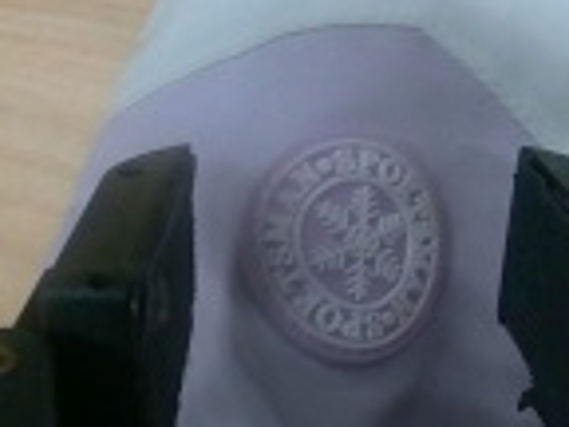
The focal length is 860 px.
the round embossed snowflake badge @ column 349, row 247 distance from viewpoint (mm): 100
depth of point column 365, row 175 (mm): 101
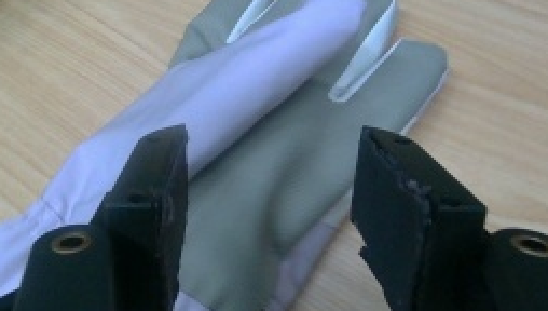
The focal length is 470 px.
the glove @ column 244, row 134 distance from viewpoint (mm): 178
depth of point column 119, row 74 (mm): 237
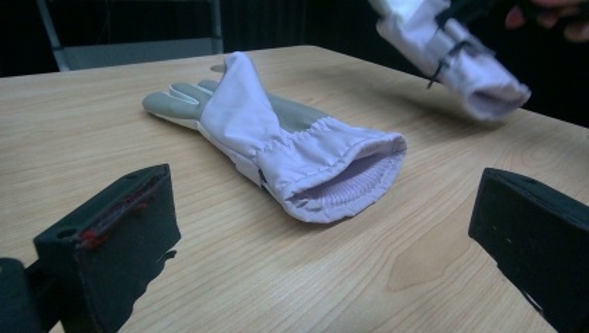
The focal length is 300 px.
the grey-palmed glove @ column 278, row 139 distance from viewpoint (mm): 211
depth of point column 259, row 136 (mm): 211
